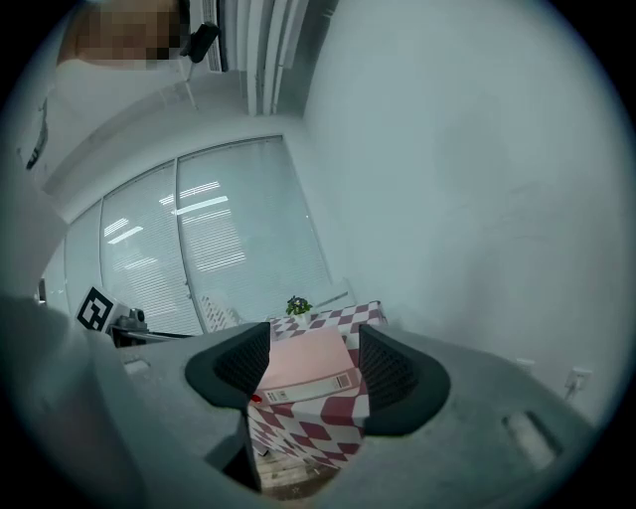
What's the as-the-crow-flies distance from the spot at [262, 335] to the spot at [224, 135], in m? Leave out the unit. 1.865
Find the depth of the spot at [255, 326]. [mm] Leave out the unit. 82
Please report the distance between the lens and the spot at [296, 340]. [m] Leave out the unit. 0.443
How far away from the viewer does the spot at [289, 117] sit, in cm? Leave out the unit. 134.4
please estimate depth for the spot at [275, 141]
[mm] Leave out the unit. 1297
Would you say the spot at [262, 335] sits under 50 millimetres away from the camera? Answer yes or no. No
